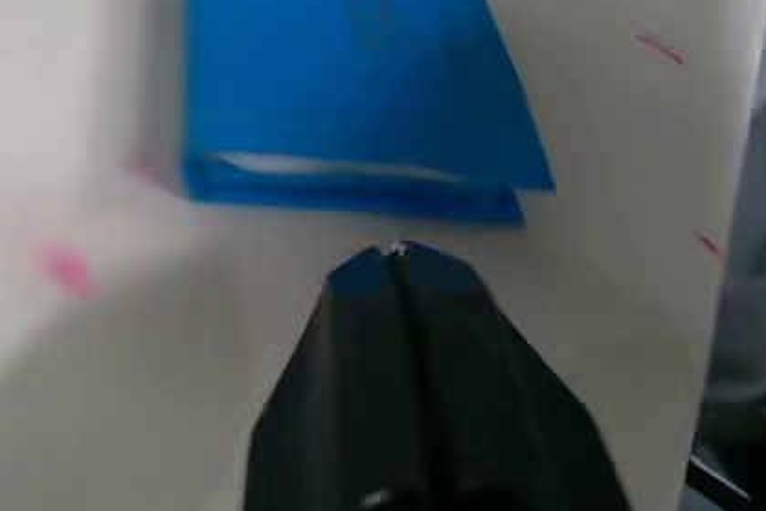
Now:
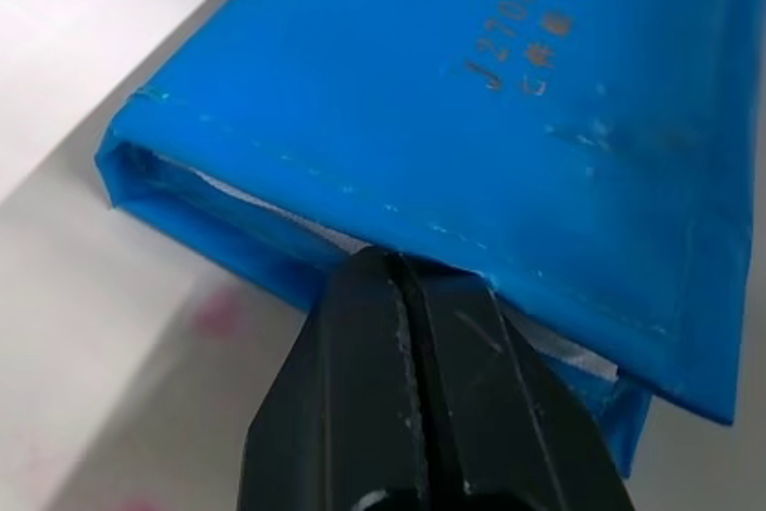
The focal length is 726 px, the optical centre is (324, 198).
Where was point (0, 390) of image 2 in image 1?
out of view
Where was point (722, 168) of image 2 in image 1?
[480, 119]
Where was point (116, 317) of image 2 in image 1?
[71, 154]
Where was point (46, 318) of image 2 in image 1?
[26, 147]
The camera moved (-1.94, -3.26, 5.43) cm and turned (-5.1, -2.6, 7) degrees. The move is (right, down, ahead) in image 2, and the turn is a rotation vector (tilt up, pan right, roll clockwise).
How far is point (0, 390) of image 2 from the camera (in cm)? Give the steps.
In image 1: out of view, so can't triangulate
Estimated depth ≈ 8.9 cm
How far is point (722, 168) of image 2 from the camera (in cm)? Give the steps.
In image 1: (480, 119)
Lens distortion: small
With the camera's turn undone = (480, 119) rotated by (5.1, 2.6, -7) degrees = (502, 31)
Disparity in x = 502 − 722 = -220 px
Pixels from centre = 502 − 324 = 178 px
Depth = (focal length × move right − pixels from centre × move ahead) / disparity = (726 × (-1.94) − 178 × 5.43) / (-220) = (-1408.44 − 966.54) / (-220) = -2374.98 / (-220) = 10.8 cm
